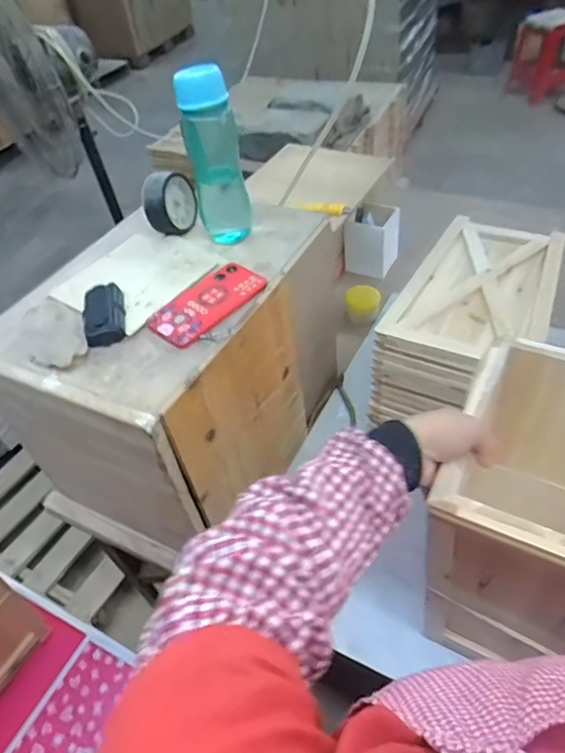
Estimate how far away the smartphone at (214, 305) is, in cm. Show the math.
Edges: (161, 337), (251, 270)
Physical size across the line of sight ≈ 15.2 cm
Size in pixels = √((251 - 161)² + (337 - 270)²) = 112 px
Focal length ≈ 510 px
Distance = focal length × physical size / size in pixels = 510 × 15.2 / 112 = 69.2 cm
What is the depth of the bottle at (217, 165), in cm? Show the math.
Edges: (197, 64), (233, 244)
Physical size across the line of sight ≈ 26.7 cm
Size in pixels = √((233 - 197)² + (244 - 64)²) = 184 px
Distance = focal length × physical size / size in pixels = 510 × 26.7 / 184 = 74.0 cm
